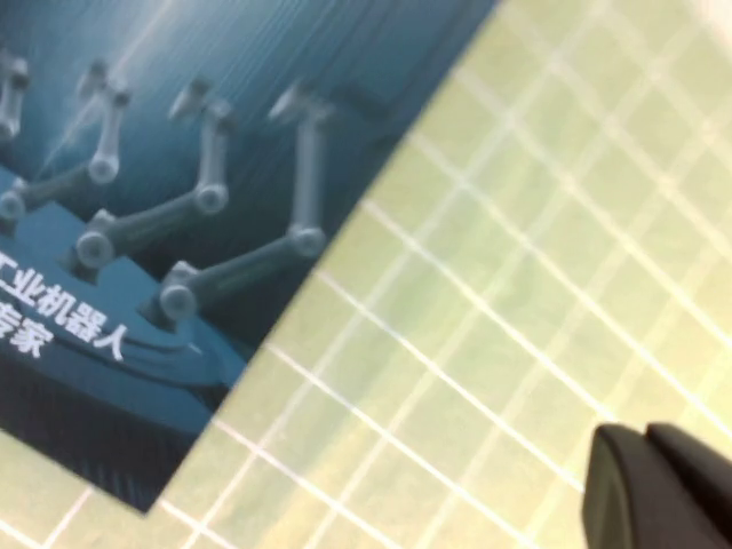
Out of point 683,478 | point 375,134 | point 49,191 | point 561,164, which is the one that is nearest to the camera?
point 683,478

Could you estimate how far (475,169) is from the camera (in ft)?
1.117

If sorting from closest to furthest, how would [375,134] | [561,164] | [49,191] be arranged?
[49,191]
[375,134]
[561,164]

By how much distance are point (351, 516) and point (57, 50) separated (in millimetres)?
232

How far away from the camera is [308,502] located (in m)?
0.315

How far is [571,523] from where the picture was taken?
364 mm

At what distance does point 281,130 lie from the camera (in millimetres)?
297

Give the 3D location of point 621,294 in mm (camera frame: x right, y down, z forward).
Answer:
(138, 3, 373)

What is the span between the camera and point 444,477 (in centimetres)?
33.9

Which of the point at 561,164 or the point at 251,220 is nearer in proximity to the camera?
the point at 251,220

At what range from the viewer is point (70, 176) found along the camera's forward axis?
0.269 metres

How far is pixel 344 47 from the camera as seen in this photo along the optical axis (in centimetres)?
30.5

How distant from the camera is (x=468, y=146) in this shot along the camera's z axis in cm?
33.9

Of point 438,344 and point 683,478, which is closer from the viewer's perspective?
point 683,478

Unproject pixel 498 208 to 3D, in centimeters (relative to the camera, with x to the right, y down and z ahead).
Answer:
(6.7, -4.0, 34.6)

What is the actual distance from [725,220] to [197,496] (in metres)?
0.319

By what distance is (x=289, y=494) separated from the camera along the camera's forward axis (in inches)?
12.29

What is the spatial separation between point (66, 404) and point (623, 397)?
27.5 cm

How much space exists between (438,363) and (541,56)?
162mm

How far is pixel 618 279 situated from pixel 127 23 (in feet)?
0.877

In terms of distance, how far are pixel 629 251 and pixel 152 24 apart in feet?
0.853

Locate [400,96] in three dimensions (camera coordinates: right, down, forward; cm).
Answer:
(1.7, -8.7, 31.3)

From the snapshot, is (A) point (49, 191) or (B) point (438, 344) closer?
(A) point (49, 191)
